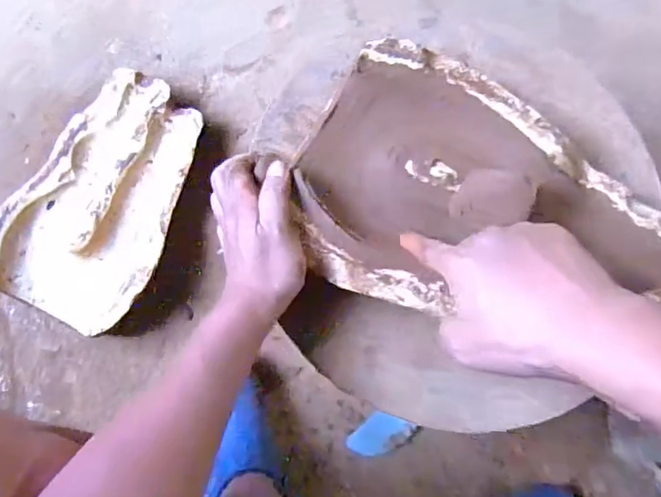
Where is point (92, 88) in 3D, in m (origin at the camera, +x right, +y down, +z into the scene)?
(-0.388, -0.260, 0.790)

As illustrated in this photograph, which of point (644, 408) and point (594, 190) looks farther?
point (594, 190)

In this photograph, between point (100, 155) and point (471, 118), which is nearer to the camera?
point (471, 118)

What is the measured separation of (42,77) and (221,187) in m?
0.532

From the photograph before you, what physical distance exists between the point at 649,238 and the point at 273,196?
1.079ft

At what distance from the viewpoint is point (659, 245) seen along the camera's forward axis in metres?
0.491

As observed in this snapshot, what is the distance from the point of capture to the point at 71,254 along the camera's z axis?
666 mm

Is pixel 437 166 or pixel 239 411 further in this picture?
pixel 239 411

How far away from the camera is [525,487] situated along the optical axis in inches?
30.79

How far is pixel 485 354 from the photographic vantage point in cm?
35.9

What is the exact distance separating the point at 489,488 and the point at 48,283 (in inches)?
25.58

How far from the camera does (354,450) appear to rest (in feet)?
2.479

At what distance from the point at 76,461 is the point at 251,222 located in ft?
0.651

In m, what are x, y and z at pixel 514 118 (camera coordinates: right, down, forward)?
(0.161, -0.118, 0.480)

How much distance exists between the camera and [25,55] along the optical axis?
77.2cm

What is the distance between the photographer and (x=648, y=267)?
1.633 feet

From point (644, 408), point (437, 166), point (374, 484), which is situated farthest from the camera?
point (374, 484)

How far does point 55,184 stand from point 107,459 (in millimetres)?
499

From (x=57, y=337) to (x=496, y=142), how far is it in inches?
23.91

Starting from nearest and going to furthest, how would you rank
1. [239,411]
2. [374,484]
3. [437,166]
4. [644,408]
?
[644,408] → [437,166] → [239,411] → [374,484]

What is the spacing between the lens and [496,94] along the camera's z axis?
0.485 meters

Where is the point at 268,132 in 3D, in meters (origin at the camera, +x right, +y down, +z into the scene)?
(-0.063, -0.115, 0.505)

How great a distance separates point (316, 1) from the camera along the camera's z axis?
0.863 metres
